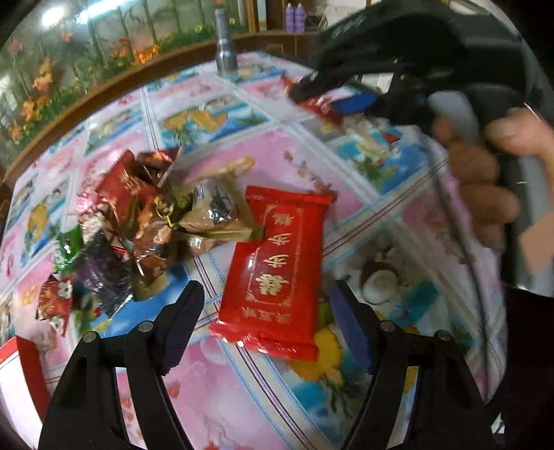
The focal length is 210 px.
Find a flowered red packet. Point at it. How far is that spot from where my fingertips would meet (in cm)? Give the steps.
Where the fingertips would meet: pixel (266, 282), depth ≈ 13.1 cm
Flowered red packet: pixel (272, 288), depth ≈ 11.4 cm
Forward = object depth - fingertip depth = 11.4 - 13.1 = -1.7 cm
Right of the fingertips ≈ 0.3 cm
Down from the fingertips ≈ -0.1 cm
Distance = √(forward² + right² + down²) = √((-1.7)² + 0.3² + (-0.1)²) = 1.7 cm
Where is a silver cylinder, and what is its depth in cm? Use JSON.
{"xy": [225, 55], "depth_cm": 33.7}
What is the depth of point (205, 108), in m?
0.264
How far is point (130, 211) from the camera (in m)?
0.144
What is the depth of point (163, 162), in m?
0.169
